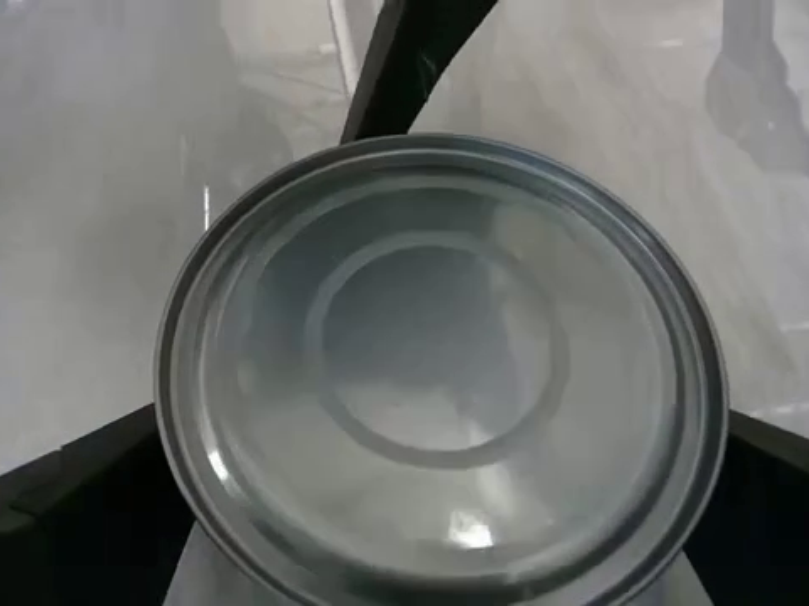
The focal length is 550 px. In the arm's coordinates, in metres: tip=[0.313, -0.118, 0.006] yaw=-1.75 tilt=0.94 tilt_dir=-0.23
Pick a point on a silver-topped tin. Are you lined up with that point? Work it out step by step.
Silver-topped tin: at (442, 388)
Going straight down, the gripper lands at: (427, 404)
Offset right in the image: about -0.003 m
Offset up in the image: about -0.011 m, after correcting for the viewing angle (in raw pixels, the point is above the landing spot)
Image right, in the arm's axes = (cos(yaw), sin(yaw)) = (cos(-1.75), sin(-1.75)) = (-0.178, -0.984)
Image up, in the arm's axes = (-sin(yaw), cos(yaw)) = (0.984, -0.178)
Move = offset right * image right + offset up * image up = -0.003 * (-0.178, -0.984) + (-0.011) * (0.984, -0.178) = (-0.010, 0.005) m
Goal = tip + move = (0.313, -0.118) + (-0.010, 0.005) = (0.303, -0.113) m
Distance to move = sqrt((-0.010)^2 + 0.005^2) = 0.011 m
Lined up (within 0.02 m)? 0.011 < 0.02, so yes
